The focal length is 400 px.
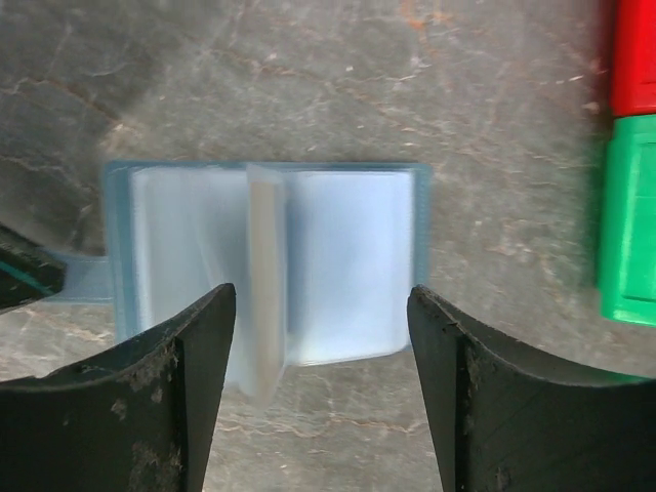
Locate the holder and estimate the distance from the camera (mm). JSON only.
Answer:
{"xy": [349, 267], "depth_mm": 212}

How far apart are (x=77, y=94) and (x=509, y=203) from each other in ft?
0.768

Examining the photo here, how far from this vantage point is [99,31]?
169 millimetres

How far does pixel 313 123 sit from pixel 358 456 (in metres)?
0.190

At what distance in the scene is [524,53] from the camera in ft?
0.770

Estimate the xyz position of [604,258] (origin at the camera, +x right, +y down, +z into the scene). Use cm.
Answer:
(17.2, 0.7, 24.6)

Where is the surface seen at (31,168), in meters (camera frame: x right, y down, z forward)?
(-0.124, -0.033, 0.167)

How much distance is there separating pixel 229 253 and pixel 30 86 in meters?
0.106

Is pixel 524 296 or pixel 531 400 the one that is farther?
pixel 524 296

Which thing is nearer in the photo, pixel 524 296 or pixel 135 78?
pixel 135 78

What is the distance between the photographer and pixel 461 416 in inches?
3.70

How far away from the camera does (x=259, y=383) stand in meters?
0.209

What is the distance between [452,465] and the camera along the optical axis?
0.330 feet

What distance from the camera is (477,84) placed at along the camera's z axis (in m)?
0.227

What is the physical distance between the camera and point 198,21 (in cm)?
18.0

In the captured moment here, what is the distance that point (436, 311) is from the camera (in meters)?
0.116

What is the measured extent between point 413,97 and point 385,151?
0.108ft
